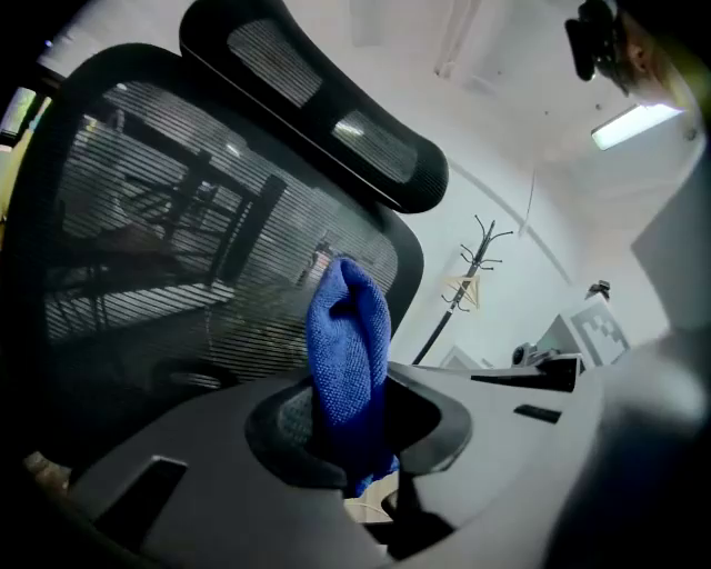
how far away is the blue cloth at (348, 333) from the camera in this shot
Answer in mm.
82 mm.

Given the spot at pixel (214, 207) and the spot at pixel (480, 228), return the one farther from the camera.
The farther one is the spot at pixel (480, 228).

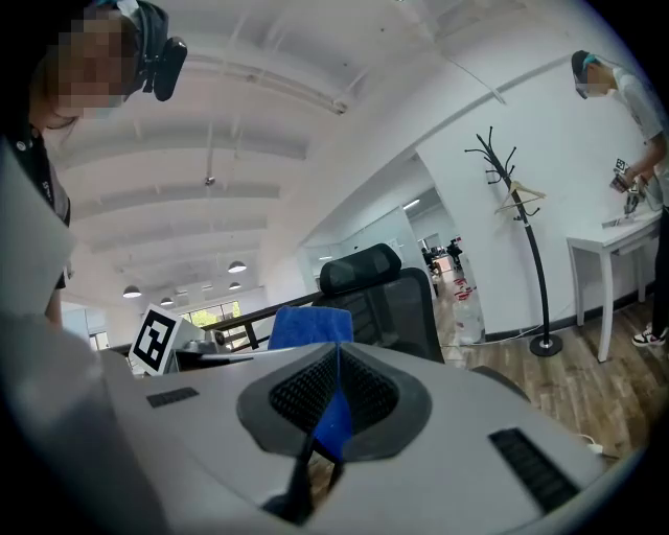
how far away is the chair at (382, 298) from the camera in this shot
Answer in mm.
652 mm.

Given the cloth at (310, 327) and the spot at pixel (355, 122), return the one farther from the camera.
The farther one is the spot at pixel (355, 122).

